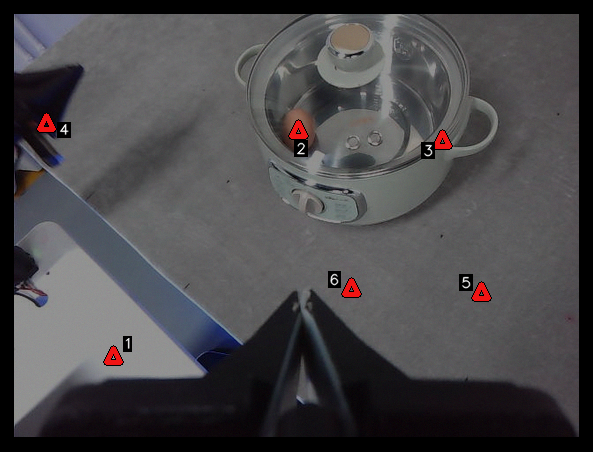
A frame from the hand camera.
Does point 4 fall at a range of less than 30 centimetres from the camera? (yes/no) no
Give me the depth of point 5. approximately 45.9 centimetres
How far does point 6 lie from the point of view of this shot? approximately 48.3 centimetres
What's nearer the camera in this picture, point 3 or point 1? point 3
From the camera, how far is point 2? approximately 47.8 centimetres
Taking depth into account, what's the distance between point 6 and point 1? approximately 30.2 centimetres
